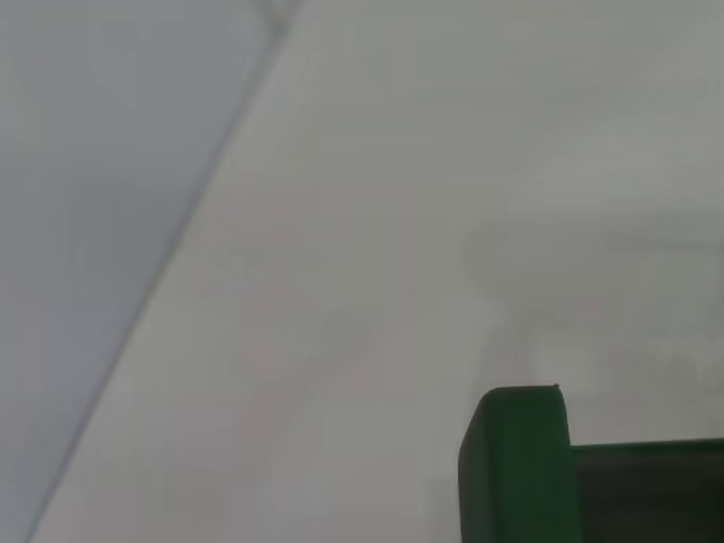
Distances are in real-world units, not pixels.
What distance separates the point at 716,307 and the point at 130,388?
0.26 metres

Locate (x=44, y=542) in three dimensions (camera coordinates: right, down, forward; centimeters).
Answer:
(-14.2, 12.2, 39.2)

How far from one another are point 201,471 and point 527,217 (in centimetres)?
18.1

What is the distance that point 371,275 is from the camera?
0.41 meters

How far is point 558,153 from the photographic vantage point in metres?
0.41

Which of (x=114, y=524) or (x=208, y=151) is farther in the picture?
(x=208, y=151)

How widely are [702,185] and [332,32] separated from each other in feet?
0.74

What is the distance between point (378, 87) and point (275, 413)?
18.5 cm

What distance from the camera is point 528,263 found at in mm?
381

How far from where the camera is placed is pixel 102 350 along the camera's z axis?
42.1 cm

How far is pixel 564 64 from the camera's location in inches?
17.07

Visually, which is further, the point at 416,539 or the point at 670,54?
the point at 670,54

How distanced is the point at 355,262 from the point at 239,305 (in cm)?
6.1

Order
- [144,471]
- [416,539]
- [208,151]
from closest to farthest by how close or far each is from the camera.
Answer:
[416,539], [144,471], [208,151]

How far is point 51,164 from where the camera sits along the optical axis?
0.37 metres

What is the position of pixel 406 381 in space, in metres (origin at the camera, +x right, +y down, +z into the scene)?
(0.019, 0.046, 0.372)

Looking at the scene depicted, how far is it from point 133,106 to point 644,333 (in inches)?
9.64

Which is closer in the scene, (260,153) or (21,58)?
(21,58)

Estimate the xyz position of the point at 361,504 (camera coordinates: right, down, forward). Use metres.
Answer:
(0.000, 0.092, 0.350)

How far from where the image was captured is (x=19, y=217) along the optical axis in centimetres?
36.1

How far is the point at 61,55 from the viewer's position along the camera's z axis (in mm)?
366

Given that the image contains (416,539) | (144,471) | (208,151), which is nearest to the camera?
(416,539)

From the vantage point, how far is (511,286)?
37.8cm
